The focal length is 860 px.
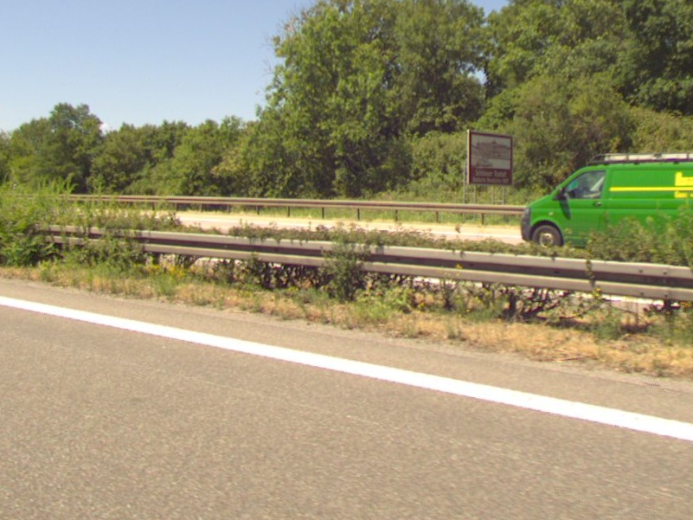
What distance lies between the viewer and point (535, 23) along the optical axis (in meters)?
43.5

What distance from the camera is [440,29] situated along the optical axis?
4871cm

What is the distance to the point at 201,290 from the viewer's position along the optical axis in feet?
37.9

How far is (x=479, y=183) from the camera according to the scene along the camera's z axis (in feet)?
106

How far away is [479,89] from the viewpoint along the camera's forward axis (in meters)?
51.0

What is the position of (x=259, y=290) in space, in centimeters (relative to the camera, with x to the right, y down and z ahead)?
(-112, 37, 1127)

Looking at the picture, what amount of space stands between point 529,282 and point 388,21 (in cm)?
4648

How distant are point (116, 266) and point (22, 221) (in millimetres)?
2916

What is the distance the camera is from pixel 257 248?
441 inches

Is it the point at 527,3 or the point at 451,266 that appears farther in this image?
the point at 527,3

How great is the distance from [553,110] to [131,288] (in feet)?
81.1

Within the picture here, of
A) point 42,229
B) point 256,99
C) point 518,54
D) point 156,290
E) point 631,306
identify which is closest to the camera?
point 631,306

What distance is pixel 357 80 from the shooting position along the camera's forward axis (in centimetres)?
4470

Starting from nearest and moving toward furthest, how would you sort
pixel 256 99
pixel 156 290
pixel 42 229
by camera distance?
pixel 156 290 → pixel 42 229 → pixel 256 99

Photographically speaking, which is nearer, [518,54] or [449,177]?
[449,177]

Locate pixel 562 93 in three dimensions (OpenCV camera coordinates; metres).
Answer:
(8.43, -6.26, 32.90)

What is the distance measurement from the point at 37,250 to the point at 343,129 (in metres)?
32.2

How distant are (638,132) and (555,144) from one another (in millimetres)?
3254

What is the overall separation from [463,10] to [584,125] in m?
19.2

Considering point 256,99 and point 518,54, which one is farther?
point 256,99

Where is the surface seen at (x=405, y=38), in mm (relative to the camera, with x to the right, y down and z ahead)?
(3525, -12731, 50035)

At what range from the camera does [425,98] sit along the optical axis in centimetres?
4961

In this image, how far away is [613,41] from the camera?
39639mm
